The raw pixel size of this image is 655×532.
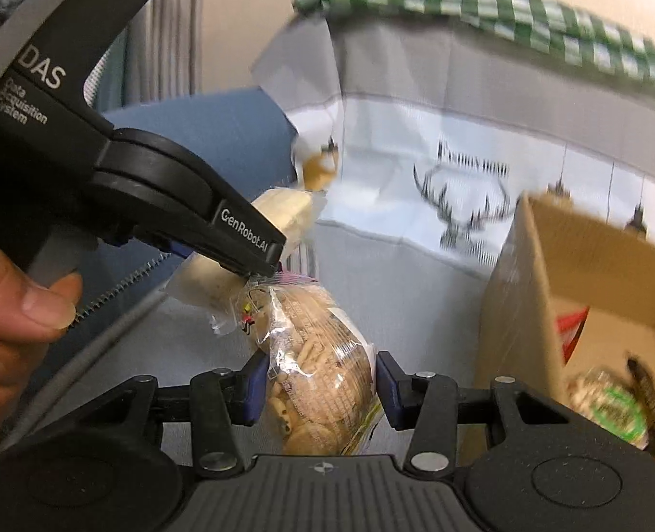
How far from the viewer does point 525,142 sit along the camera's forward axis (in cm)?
50.4

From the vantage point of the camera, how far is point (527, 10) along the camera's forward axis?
0.423 meters

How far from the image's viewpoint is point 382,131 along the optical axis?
565mm

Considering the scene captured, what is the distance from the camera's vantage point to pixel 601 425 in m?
0.179

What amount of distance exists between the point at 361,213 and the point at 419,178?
12.7 cm

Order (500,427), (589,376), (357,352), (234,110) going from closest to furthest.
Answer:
(500,427), (357,352), (589,376), (234,110)

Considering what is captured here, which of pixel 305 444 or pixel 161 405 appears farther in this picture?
pixel 305 444

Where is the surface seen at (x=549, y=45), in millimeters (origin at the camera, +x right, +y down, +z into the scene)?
(364, -364, 422)

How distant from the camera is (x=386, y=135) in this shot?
566mm

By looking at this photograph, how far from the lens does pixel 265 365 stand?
4.73 inches

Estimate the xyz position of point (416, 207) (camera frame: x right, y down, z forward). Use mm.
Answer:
(145, -95, 569)

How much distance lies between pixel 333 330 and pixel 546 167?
0.545 metres

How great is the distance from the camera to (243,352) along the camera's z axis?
0.948 ft

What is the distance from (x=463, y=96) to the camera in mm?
522

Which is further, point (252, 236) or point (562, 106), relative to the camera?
point (562, 106)

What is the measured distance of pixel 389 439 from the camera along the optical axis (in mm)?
227

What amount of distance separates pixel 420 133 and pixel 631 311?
0.418 metres

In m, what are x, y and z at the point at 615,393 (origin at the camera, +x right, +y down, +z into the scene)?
(0.229, 0.100, 0.202)

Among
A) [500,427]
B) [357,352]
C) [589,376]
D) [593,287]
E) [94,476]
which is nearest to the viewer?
[94,476]

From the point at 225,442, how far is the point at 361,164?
0.578 m

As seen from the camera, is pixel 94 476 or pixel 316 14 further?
pixel 316 14

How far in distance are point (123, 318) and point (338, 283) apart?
0.728 feet

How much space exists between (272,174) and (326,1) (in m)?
0.335
